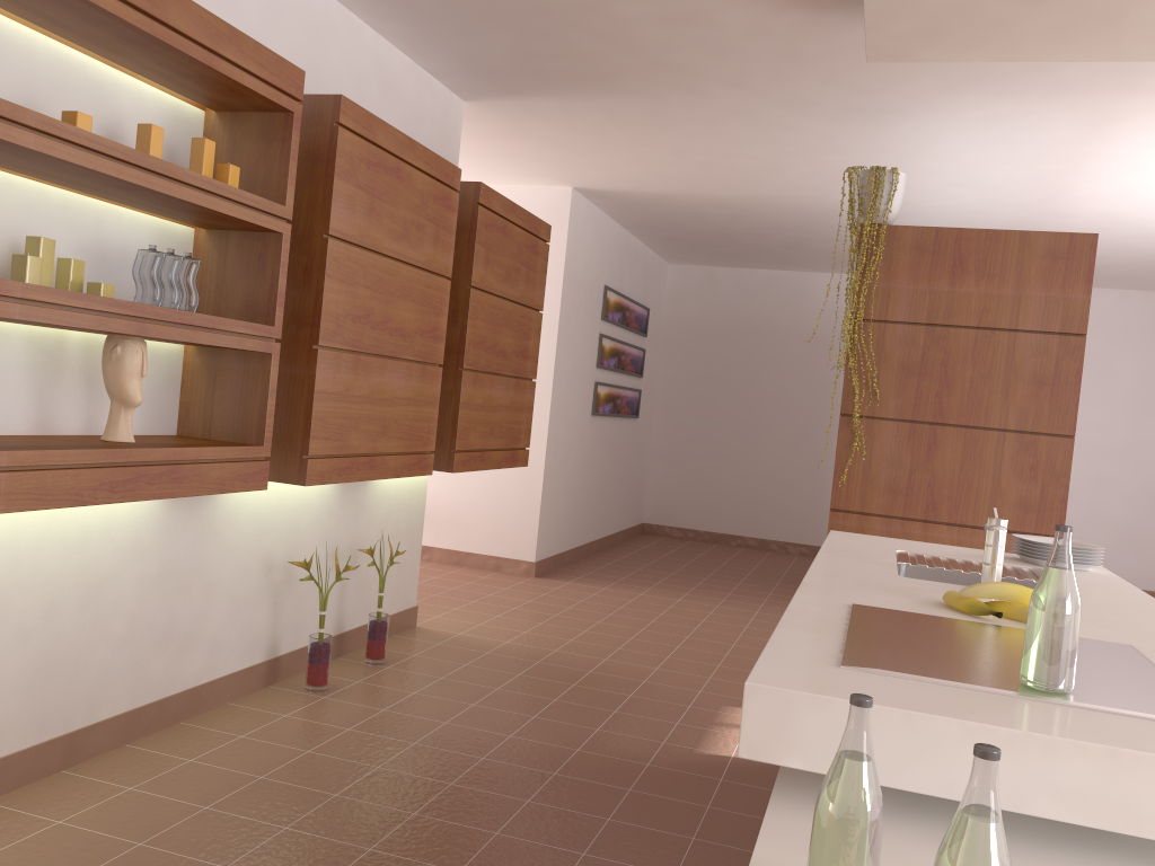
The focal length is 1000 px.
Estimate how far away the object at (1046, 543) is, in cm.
299.1
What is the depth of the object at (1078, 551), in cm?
299.1
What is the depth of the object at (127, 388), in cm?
250.3
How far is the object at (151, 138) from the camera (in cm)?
240.4
